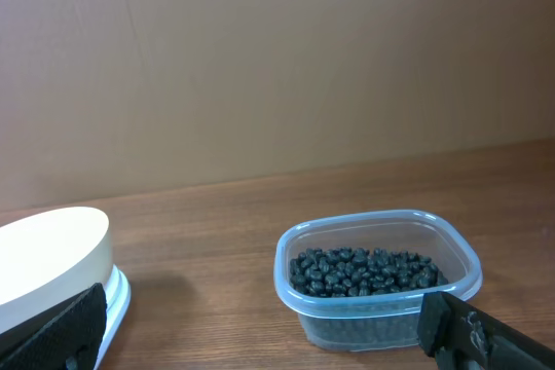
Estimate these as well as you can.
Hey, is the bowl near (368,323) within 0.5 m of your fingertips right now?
Yep.

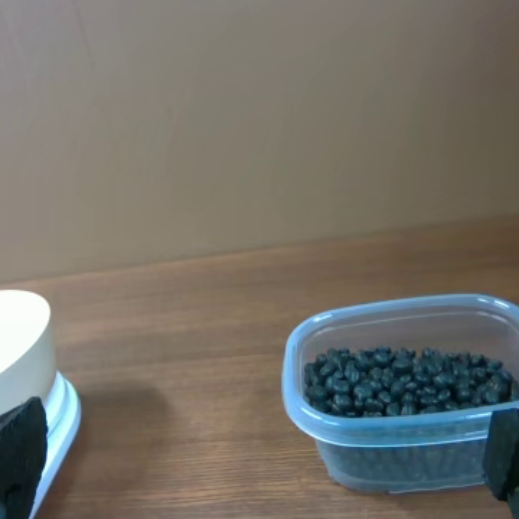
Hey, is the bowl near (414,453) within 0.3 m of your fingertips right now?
Yep.

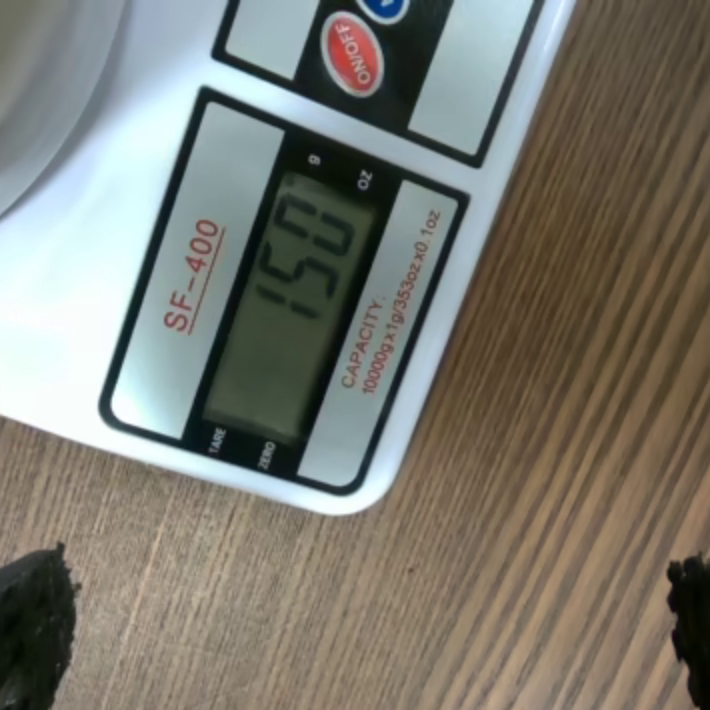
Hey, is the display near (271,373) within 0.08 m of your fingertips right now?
Yep.

